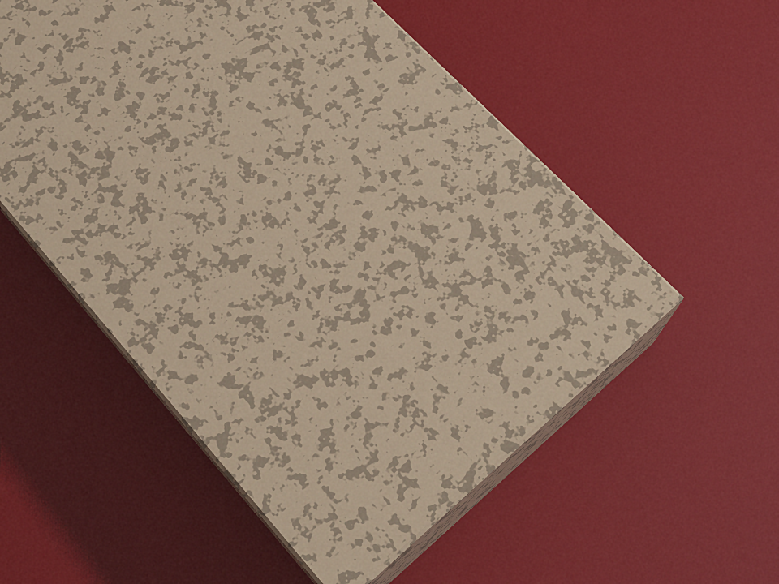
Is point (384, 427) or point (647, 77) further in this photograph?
point (647, 77)

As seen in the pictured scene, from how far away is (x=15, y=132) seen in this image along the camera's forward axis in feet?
0.847

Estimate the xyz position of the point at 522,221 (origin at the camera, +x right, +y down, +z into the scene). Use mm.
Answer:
(29, -16, 249)

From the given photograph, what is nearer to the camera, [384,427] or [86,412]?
[384,427]

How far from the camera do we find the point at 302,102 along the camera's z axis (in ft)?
0.854

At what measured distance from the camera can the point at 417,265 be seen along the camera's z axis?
0.807ft

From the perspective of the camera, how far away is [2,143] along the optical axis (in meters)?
0.257

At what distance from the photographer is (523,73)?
0.301 meters

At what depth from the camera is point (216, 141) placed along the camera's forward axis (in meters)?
0.257

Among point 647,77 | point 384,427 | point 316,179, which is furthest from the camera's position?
point 647,77

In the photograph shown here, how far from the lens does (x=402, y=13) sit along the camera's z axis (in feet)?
1.010

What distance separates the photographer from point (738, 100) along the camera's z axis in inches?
11.72

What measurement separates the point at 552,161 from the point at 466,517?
3.73 inches

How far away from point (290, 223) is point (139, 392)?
59 millimetres

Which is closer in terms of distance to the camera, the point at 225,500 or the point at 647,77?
the point at 225,500

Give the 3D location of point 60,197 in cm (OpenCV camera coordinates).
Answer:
(-7.4, -2.1, 25.2)

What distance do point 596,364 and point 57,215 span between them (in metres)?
0.123

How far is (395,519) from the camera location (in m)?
0.227

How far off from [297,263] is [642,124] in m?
0.106

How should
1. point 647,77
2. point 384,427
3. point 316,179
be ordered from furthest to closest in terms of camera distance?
point 647,77 → point 316,179 → point 384,427

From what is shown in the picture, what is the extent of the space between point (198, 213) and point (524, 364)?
7.9 cm

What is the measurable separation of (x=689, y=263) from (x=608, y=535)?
72 millimetres

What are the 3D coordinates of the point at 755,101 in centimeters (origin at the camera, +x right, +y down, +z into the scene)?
(9.6, -5.0, 29.7)
